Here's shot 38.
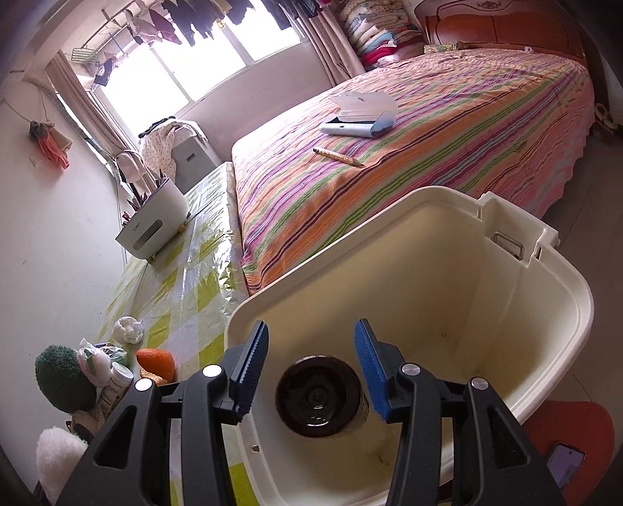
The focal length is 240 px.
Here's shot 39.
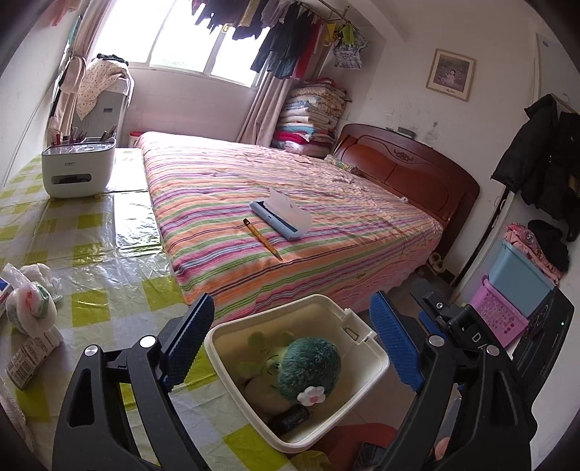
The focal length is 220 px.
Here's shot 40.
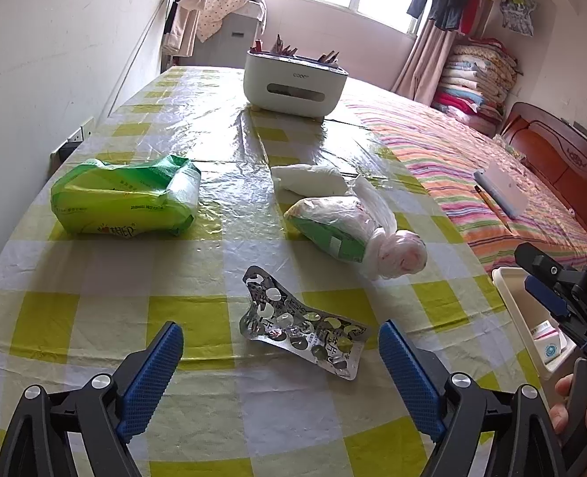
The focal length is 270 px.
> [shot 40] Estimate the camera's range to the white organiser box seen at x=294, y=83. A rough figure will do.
18 in
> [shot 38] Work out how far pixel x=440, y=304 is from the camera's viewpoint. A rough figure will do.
9 in
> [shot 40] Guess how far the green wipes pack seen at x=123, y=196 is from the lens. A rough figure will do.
7 in
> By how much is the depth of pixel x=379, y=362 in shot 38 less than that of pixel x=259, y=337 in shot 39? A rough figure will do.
8 in
